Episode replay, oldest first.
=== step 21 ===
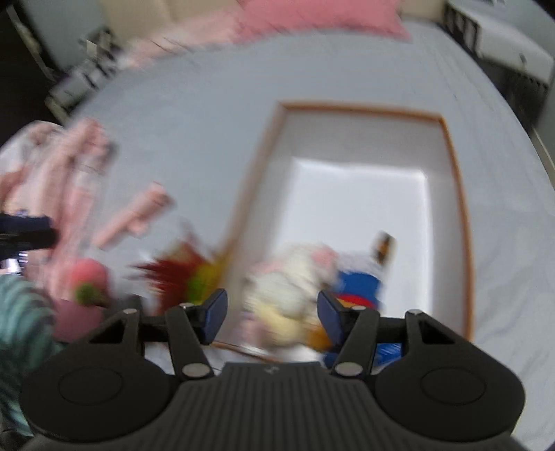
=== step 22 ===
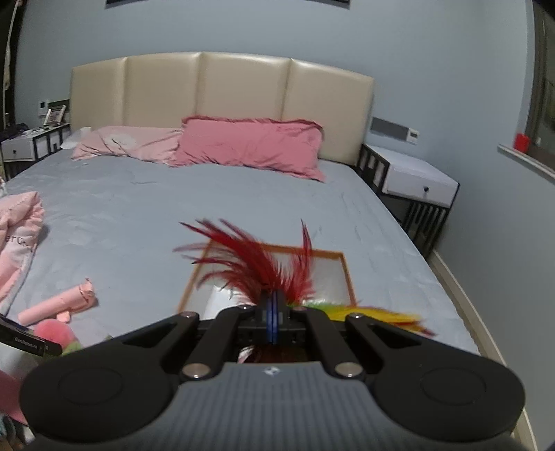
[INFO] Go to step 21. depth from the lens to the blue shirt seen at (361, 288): 23.7 centimeters
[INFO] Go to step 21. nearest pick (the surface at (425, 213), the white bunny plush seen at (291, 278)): the white bunny plush seen at (291, 278)
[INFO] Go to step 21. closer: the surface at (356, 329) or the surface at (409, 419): the surface at (409, 419)
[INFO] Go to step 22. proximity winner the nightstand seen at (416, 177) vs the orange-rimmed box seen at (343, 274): the orange-rimmed box
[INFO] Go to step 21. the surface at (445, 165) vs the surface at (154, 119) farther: the surface at (154, 119)
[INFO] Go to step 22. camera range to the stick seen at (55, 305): 32.8 centimeters
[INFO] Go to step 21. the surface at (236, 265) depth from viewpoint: 24.4 centimeters
